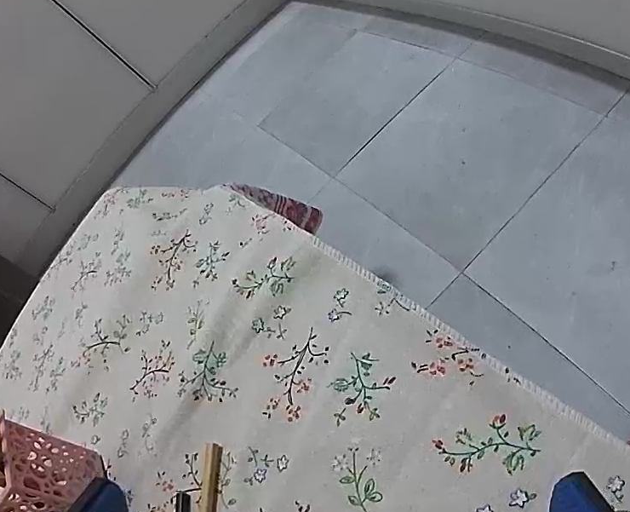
Has the spot at pixel (240, 7) got more than 220 centimeters of space between it and the camera? Answer yes or no. no
Give me the depth of the spot at pixel (199, 37). roughly 126.1 centimeters
I want the one farther from the camera, the spot at pixel (218, 426) or the spot at pixel (91, 49). the spot at pixel (91, 49)
Which of these is closer to the viewer: the spot at pixel (512, 453) or the spot at pixel (156, 434)? the spot at pixel (512, 453)
